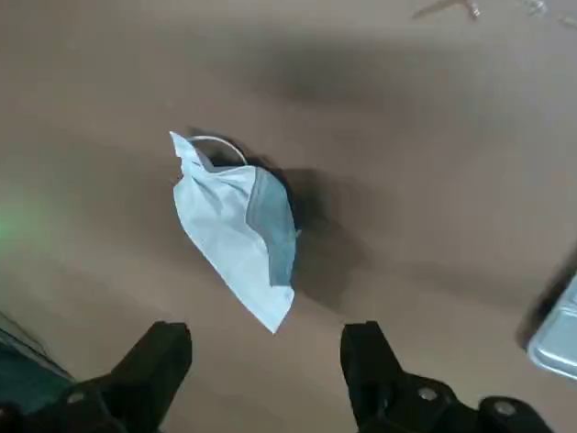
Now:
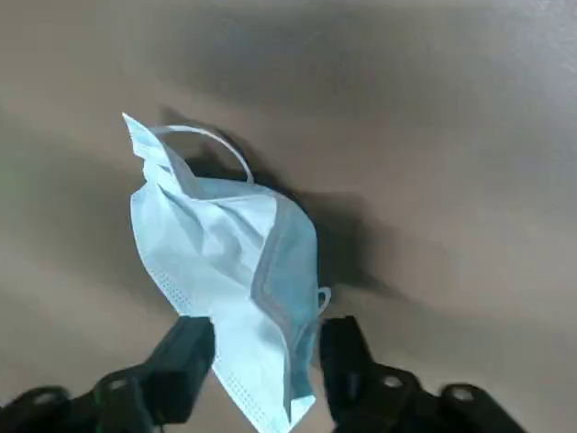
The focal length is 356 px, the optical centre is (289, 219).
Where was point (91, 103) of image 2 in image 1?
[146, 128]
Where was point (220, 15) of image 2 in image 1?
[220, 69]
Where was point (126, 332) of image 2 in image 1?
[172, 294]
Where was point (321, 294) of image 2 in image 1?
[299, 237]
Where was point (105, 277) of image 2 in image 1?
[156, 251]
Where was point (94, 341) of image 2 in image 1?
[149, 307]
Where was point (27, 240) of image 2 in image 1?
[101, 232]
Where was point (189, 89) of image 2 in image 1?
[205, 113]
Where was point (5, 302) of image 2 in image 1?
[82, 285]
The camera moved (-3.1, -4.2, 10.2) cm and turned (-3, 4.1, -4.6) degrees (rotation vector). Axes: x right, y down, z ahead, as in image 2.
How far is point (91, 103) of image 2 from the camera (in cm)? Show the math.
Match in image 1: (146, 128)
Lens distortion: small
With the camera's turn undone = (146, 128) rotated by (3, -4.1, 4.6) degrees = (122, 92)
Disparity in x = 122 - 91 = 31 px
Pixels from centre = 122 - 289 = -167 px
Depth = (focal length * move right - pixels from centre * move ahead) / disparity = (356 * (-3.1) - (-167) * 10.2) / 31 = (-1103.6 - (-1703.4)) / 31 = 599.8 / 31 = 19.3 cm
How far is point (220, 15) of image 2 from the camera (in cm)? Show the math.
Match in image 1: (220, 69)
Lens distortion: small
With the camera's turn undone = (220, 69) rotated by (3, -4.1, 4.6) degrees = (205, 38)
Disparity in y = 38 - 15 = 23 px
Pixels from centre = 38 - 219 = -181 px
Depth = (focal length * move down - pixels from centre * move ahead) / disparity = (356 * (-4.2) - (-181) * 10.2) / 23 = (-1495.2 - (-1846.2)) / 23 = 351 / 23 = 15.3 cm
